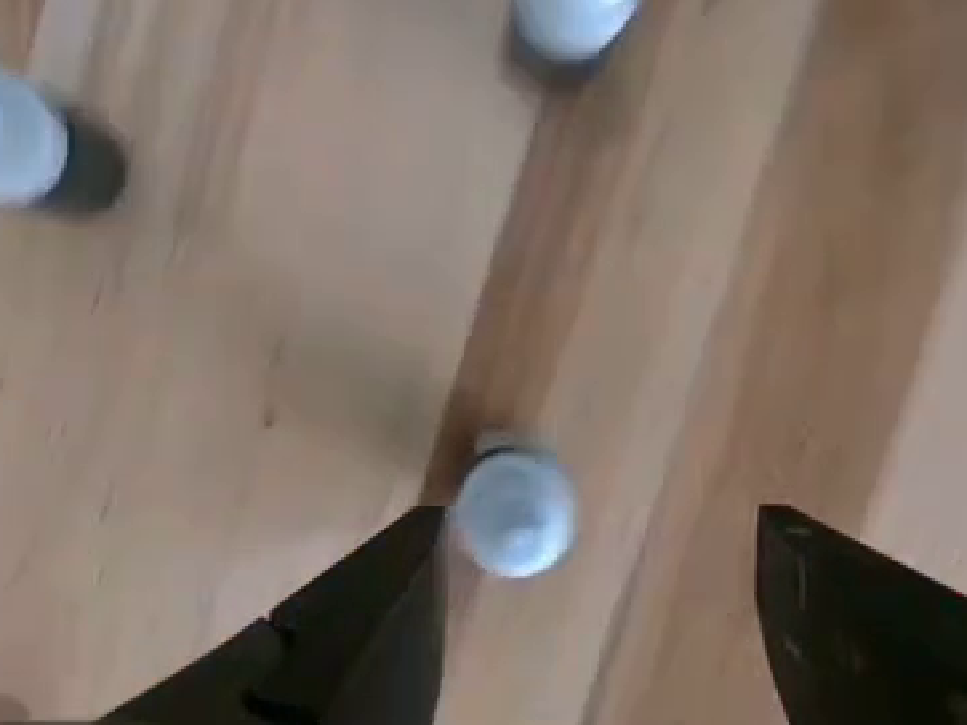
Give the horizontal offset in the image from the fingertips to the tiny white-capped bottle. 1.3 cm left
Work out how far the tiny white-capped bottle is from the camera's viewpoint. 12.5 cm
